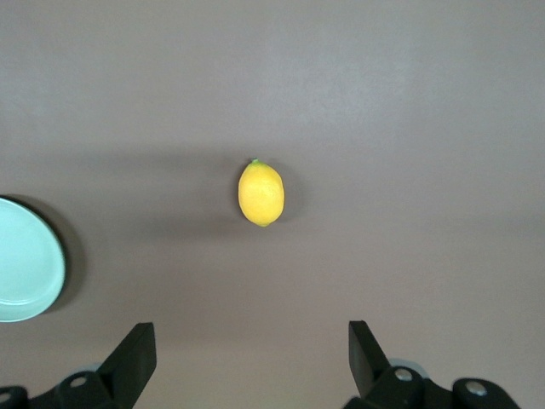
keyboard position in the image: No keyboard visible.
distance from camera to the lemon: 42.2 centimeters.
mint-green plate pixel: (21, 260)
